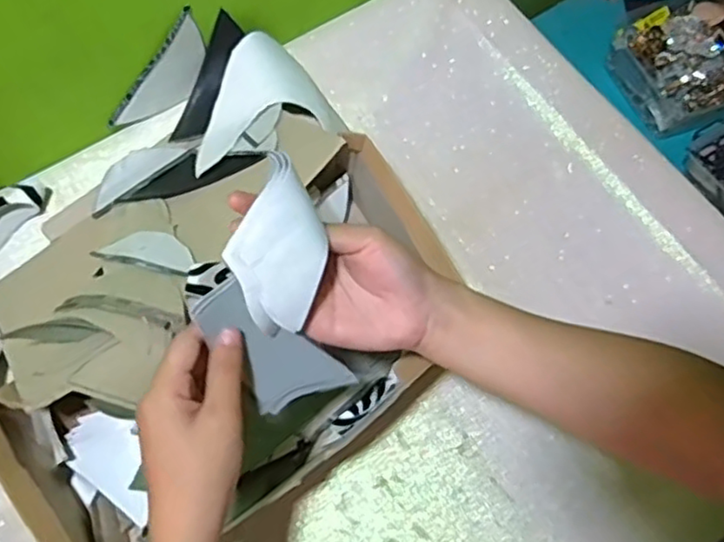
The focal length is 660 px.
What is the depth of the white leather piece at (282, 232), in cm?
38.3
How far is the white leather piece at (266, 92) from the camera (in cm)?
65.0
